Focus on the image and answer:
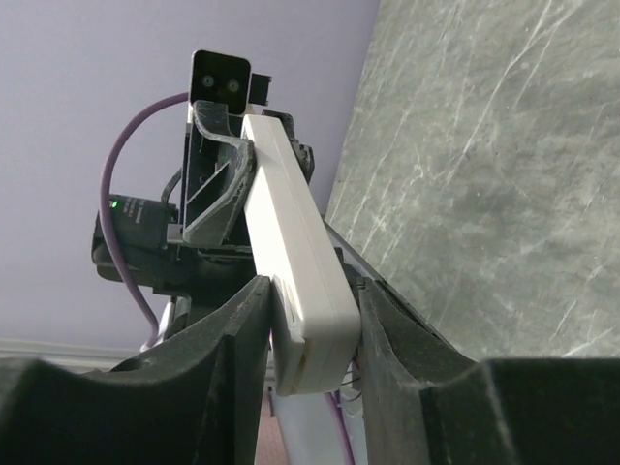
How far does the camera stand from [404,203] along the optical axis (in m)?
0.436

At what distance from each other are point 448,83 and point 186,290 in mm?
304

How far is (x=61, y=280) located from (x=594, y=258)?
2.286 ft

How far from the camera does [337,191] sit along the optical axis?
25.44 inches

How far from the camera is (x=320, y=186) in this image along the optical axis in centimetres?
70.5

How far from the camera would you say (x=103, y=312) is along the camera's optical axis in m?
0.689

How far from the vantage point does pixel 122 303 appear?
2.269 ft

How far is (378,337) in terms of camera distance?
0.090 metres

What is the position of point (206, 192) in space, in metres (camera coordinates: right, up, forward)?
(-0.056, 0.022, 0.233)

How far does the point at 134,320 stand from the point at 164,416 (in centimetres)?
71.3

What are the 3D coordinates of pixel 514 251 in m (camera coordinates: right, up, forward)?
(0.140, -0.013, 0.279)

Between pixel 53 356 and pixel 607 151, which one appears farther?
pixel 53 356

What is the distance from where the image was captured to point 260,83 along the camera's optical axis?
0.318 m

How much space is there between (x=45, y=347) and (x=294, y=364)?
0.705m

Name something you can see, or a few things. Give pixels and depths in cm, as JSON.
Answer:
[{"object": "bar", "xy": [292, 218], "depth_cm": 15.3}]

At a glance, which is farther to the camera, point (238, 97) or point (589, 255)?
point (238, 97)

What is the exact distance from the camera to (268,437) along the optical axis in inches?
26.75
